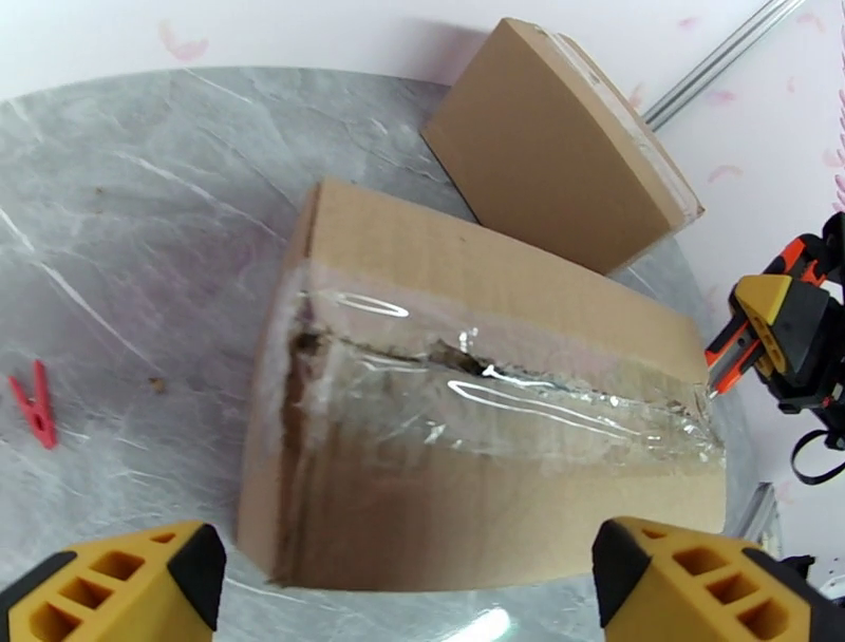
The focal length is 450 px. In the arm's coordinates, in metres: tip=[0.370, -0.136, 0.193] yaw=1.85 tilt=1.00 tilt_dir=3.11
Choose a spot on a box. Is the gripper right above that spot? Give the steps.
Box: at (549, 156)
Going straight down, the gripper lands at: (380, 545)
Gap right in the image ≈ 0.159 m
Gap up in the image ≈ 0.278 m
Image right, in the arm's axes = (cos(yaw), sin(yaw)) = (cos(1.85), sin(1.85)) = (-0.276, 0.961)
Image up, in the arm's axes = (-sin(yaw), cos(yaw)) = (-0.961, -0.276)
Move = gap right × image right + gap up × image up = 0.159 × (-0.276, 0.961) + 0.278 × (-0.961, -0.276) = (-0.311, 0.076) m
New position = tip + move = (0.370, -0.136) + (-0.311, 0.076) = (0.059, -0.060) m
Length of the move = √((-0.311)² + 0.076²) = 0.320 m
Lined up (within 0.02 m)? 0.320 ≥ 0.02, so no
